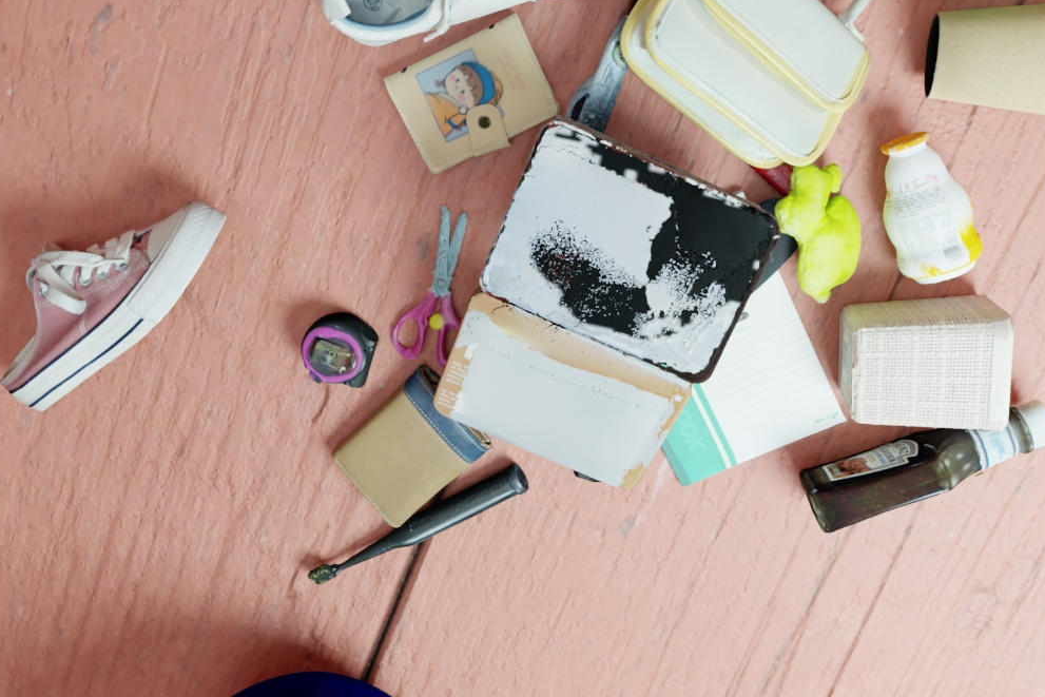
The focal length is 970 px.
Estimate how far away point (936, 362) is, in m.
0.70
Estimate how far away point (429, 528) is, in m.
0.82
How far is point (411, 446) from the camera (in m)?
0.79
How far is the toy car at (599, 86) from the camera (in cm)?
71.9
